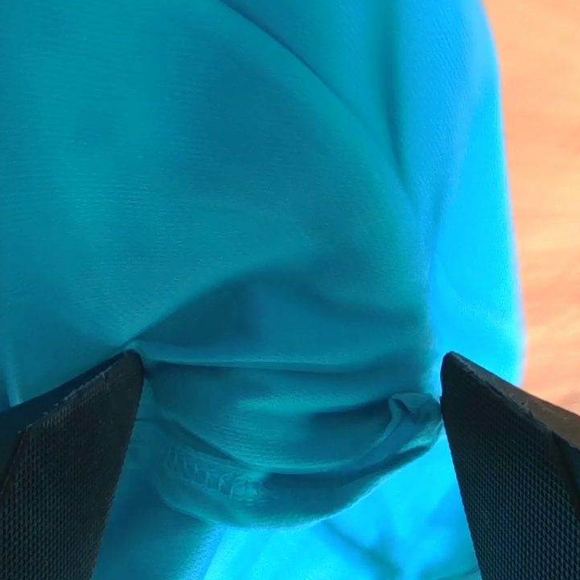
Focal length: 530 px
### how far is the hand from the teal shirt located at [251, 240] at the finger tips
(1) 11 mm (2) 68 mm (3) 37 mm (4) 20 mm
(3)

